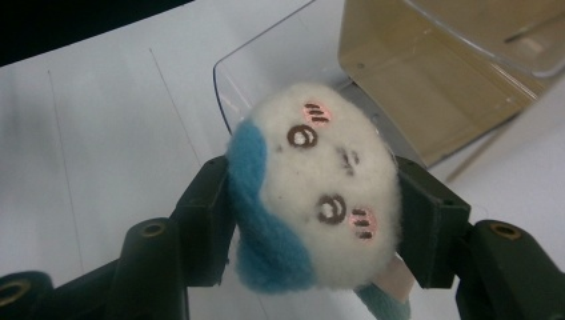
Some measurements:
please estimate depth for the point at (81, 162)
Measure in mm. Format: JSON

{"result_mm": 223}

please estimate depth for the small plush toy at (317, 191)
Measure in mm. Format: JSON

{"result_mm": 63}

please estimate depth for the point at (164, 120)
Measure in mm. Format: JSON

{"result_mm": 237}

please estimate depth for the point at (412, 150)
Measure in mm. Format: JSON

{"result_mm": 205}

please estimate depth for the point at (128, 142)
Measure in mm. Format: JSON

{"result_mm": 229}

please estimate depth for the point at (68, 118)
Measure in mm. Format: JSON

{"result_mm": 245}

